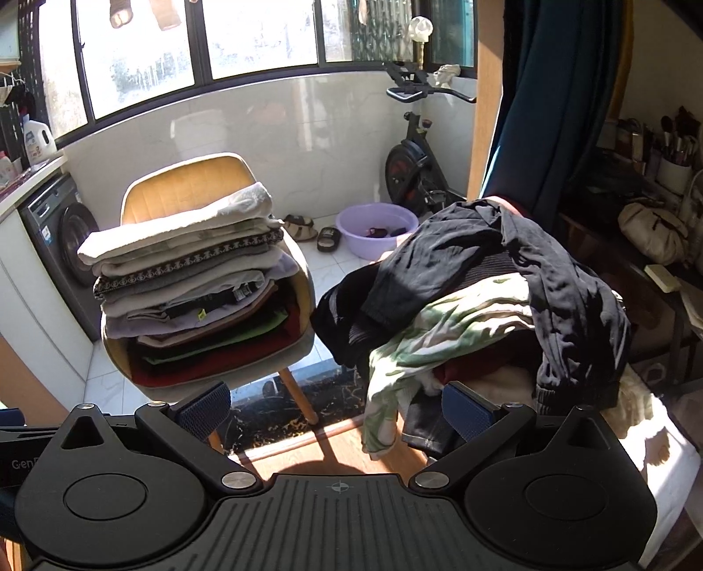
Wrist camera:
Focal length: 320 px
The point at [335, 373] sits 46.7 in from the camera.
Of the point at [561, 395] and the point at [75, 158], the shallower in depth is the point at [561, 395].
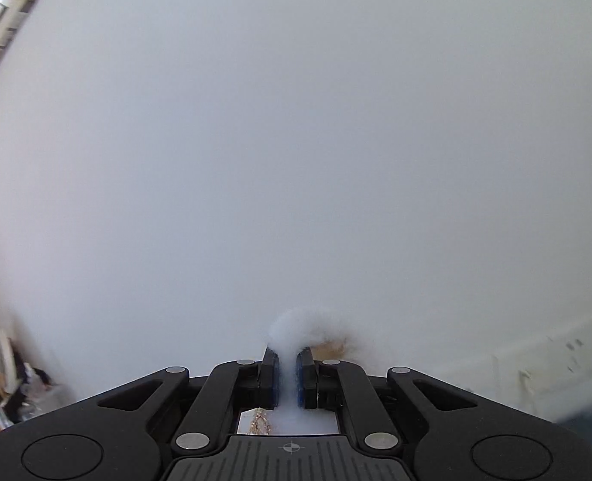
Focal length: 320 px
The point at [336, 297] sits 15.5 in from the camera.
Of the point at [120, 370] and the point at [524, 389], the shallower in depth is the point at [524, 389].
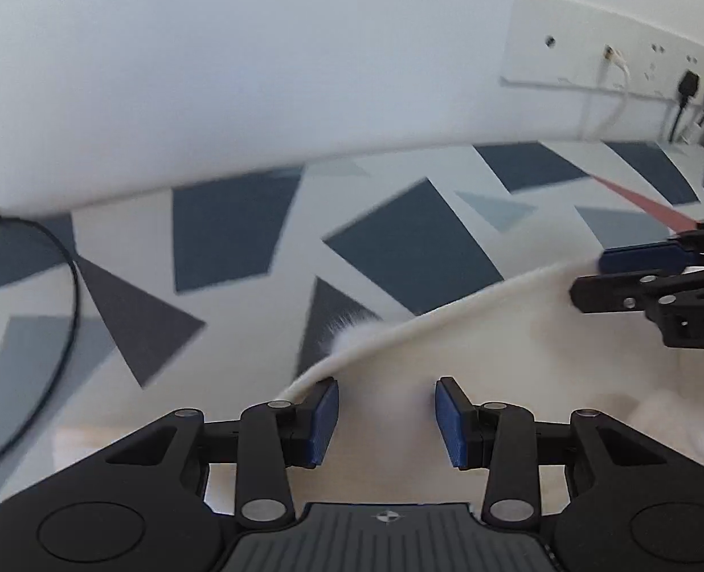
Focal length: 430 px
The point at [449, 234] sits 11.4 in from the camera.
Of the point at [286, 427] and the point at [526, 305], the shallower in depth is the point at [286, 427].
